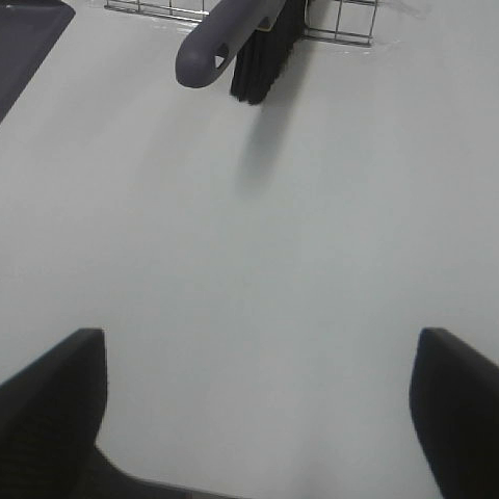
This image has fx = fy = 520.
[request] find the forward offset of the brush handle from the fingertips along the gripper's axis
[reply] 27.4 centimeters
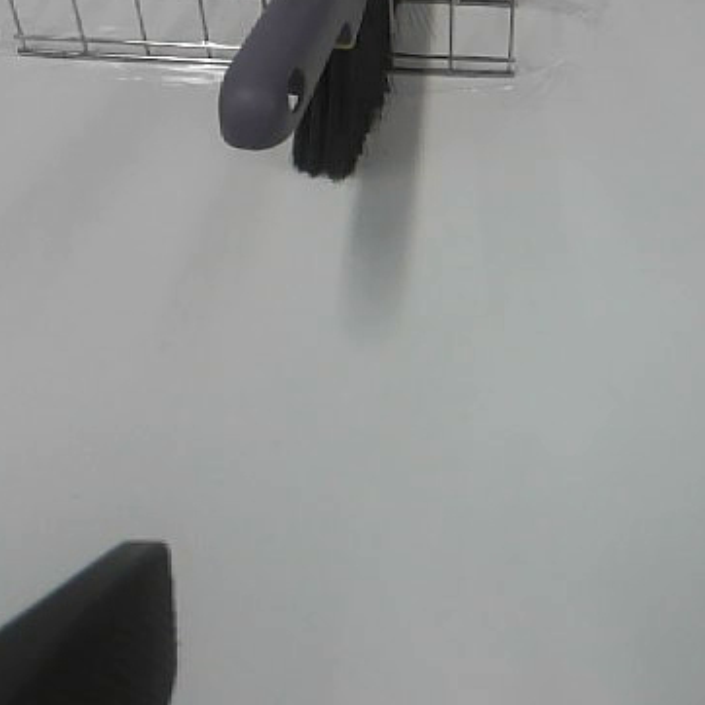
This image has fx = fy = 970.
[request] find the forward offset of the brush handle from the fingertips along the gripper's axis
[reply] 31.7 centimeters
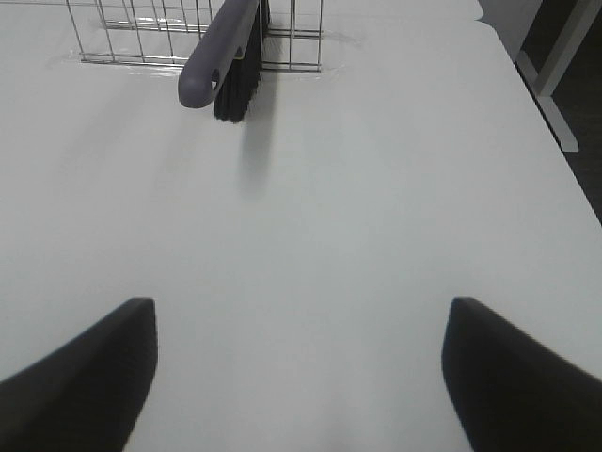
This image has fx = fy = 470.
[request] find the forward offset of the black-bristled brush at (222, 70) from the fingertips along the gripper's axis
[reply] 29.6 centimeters
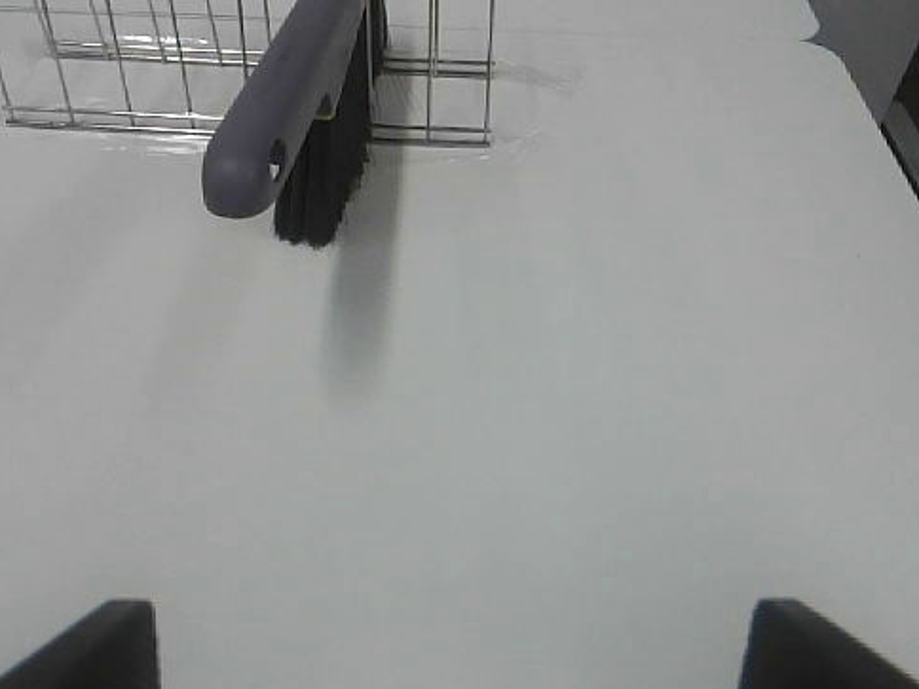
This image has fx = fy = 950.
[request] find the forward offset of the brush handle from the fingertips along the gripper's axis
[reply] 31.7 centimeters
